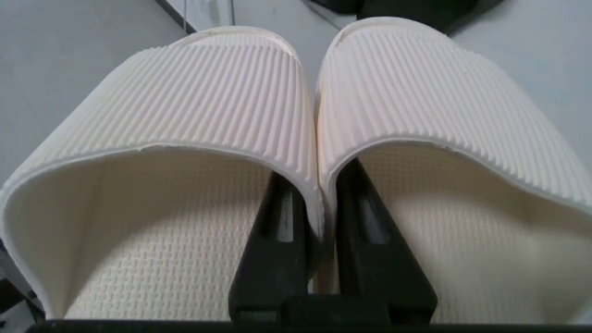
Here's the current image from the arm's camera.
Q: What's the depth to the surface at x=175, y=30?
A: around 106.1 cm
